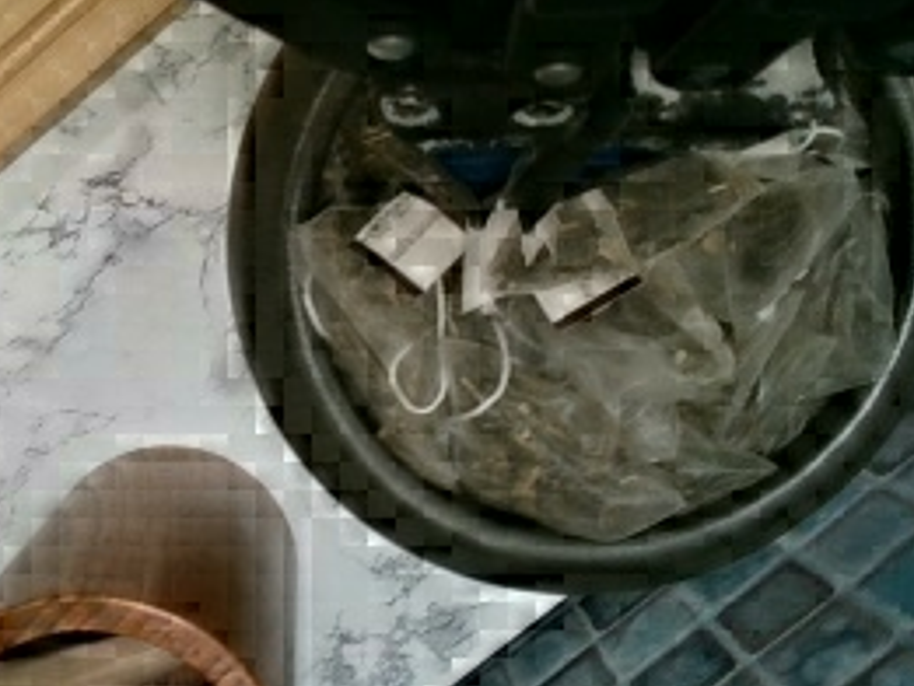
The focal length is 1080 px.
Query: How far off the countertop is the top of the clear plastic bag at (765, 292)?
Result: Approx. 15.3 centimetres.
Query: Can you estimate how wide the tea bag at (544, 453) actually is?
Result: Approx. 2.6 centimetres.
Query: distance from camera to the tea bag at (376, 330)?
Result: Approx. 22.3 centimetres.
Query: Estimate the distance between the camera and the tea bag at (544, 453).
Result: Approx. 22.8 centimetres.
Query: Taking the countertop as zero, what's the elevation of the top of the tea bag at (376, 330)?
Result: Approx. 14.7 centimetres.
